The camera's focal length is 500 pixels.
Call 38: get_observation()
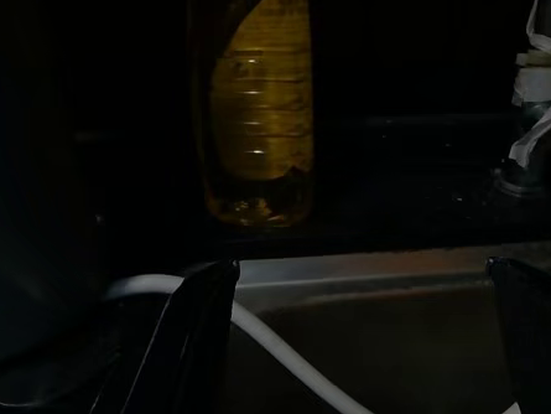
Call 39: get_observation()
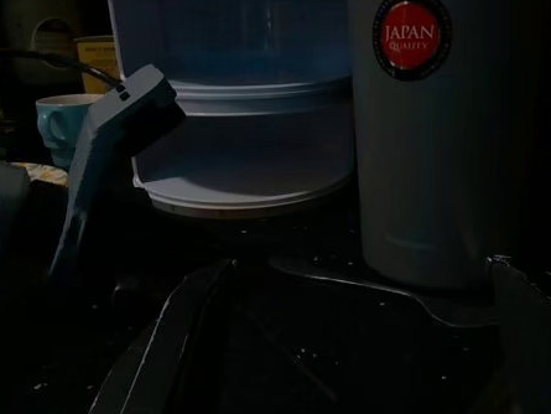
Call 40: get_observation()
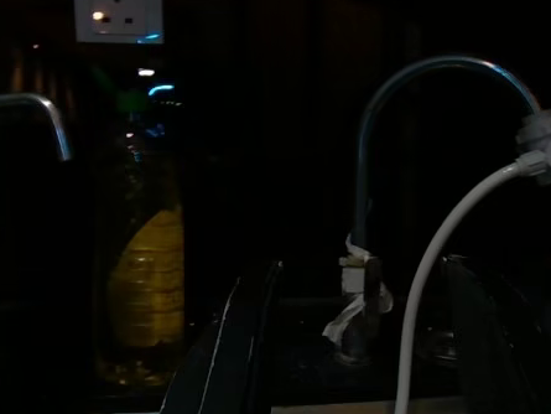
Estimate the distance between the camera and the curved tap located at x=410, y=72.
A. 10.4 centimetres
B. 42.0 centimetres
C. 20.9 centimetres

B. 42.0 centimetres

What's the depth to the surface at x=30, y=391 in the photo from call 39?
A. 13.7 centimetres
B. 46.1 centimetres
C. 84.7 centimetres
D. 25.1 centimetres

D. 25.1 centimetres

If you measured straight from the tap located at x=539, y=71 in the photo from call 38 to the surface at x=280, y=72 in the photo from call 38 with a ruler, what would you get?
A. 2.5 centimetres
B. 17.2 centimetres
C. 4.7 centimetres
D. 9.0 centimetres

B. 17.2 centimetres

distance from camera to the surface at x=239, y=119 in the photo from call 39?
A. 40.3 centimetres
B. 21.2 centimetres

A. 40.3 centimetres

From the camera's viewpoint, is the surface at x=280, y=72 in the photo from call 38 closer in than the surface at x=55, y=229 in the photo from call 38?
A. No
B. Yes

A. No

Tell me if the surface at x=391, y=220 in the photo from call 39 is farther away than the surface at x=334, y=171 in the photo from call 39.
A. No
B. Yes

A. No

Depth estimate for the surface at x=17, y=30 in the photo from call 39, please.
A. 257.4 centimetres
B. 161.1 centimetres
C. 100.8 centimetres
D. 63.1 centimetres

D. 63.1 centimetres

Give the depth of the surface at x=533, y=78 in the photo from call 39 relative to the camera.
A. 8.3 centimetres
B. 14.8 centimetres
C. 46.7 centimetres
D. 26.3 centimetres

D. 26.3 centimetres

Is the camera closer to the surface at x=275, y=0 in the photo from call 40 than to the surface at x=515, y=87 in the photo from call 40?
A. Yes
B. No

B. No

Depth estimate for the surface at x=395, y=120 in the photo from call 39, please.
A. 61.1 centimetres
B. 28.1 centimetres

B. 28.1 centimetres

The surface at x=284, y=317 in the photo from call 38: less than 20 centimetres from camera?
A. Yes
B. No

B. No

